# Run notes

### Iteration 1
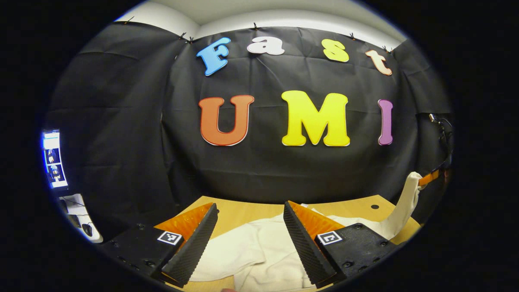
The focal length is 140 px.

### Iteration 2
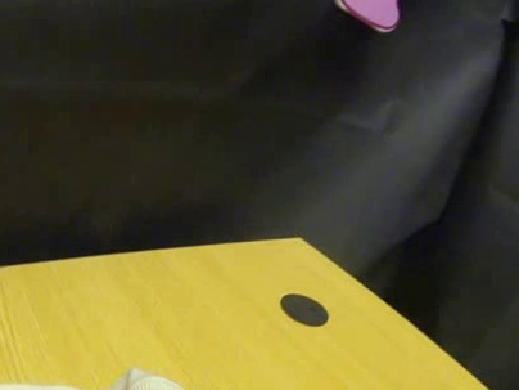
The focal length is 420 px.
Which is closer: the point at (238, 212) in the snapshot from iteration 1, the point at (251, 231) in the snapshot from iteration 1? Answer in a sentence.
From the camera's viewpoint, the closer of the point at (238, 212) in the snapshot from iteration 1 and the point at (251, 231) in the snapshot from iteration 1 is the point at (251, 231) in the snapshot from iteration 1.
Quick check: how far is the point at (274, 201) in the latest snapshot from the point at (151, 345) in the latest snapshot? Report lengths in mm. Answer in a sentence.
The estimated distance from the point at (151, 345) in the latest snapshot to the point at (274, 201) in the latest snapshot is 275 mm.
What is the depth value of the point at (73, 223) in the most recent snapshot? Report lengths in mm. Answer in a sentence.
The camera is separated from the point at (73, 223) in the most recent snapshot by 341 mm.
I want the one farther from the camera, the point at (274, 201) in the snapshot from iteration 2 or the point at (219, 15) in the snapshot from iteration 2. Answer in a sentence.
Between the point at (219, 15) in the snapshot from iteration 2 and the point at (274, 201) in the snapshot from iteration 2, the one that lies farther from the camera is the point at (274, 201) in the snapshot from iteration 2.
